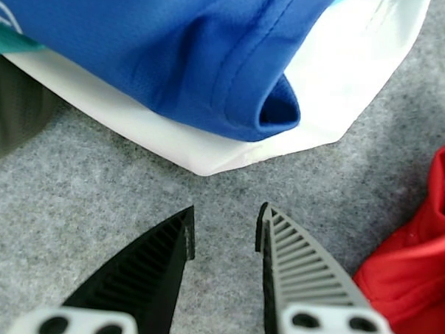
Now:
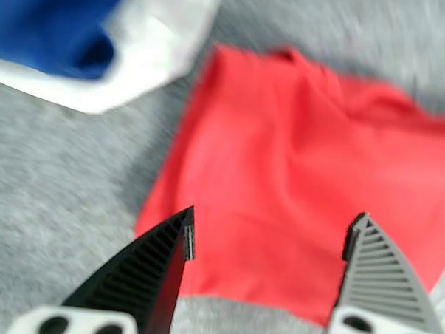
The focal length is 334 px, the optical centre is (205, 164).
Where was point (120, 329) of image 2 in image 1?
on the gripper
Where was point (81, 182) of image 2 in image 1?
hidden
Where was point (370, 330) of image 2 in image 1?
on the gripper
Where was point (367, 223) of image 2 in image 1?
on the gripper
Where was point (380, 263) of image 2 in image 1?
on the gripper
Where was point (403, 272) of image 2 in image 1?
on the gripper
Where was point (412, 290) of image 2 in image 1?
on the gripper
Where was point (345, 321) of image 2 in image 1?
on the gripper
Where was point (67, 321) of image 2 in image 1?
on the gripper
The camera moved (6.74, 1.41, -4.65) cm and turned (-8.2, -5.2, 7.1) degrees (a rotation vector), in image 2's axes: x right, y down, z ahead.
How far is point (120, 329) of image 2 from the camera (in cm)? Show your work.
Same point in image 1: it moves with the camera, so can't triangulate
Depth ≈ 7.3 cm
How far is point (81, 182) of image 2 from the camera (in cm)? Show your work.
Same point in image 1: hidden, so can't triangulate
Depth ≈ 19.6 cm
